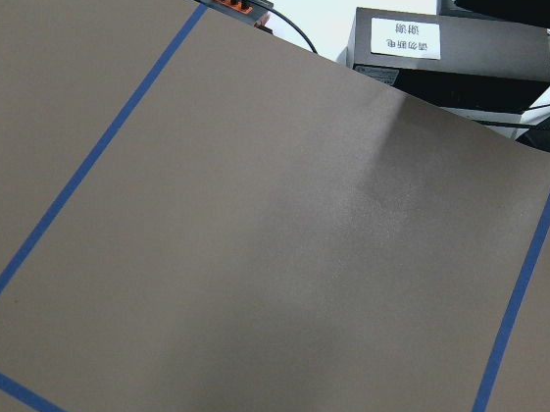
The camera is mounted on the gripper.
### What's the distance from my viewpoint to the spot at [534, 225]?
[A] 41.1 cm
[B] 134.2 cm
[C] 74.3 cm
A

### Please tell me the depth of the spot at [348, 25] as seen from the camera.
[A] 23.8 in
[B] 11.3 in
A

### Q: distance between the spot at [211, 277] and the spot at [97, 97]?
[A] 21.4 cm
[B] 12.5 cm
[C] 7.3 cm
A

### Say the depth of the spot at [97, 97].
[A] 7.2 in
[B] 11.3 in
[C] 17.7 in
C

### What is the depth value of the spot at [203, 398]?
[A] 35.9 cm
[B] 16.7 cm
A

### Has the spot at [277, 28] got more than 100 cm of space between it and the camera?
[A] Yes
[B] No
B

